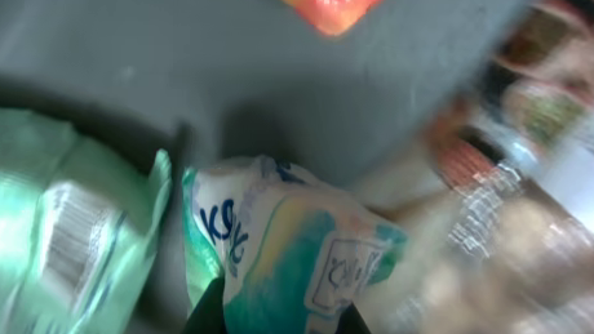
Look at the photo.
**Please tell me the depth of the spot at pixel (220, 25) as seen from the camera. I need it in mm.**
98 mm

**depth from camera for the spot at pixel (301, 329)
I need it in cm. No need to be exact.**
7 cm

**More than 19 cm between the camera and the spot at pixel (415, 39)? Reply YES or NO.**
NO

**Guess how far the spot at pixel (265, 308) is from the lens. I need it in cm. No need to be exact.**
7 cm

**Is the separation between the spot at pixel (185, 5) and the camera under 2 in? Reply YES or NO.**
NO

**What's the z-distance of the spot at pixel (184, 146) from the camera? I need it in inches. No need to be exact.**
4 in

